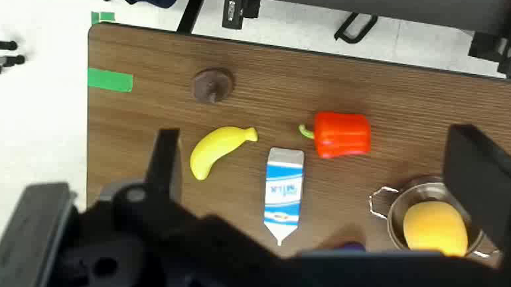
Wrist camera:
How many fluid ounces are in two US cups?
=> 16 fluid ounces
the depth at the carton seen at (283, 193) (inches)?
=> roughly 21.5 inches
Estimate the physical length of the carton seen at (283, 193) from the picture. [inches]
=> roughly 4.4 inches
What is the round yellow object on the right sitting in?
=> A metal pot
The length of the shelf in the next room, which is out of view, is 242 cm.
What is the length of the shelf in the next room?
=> The shelf in the next room is 242 cm long.
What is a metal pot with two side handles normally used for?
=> It is normally used for cooking food on a stove.
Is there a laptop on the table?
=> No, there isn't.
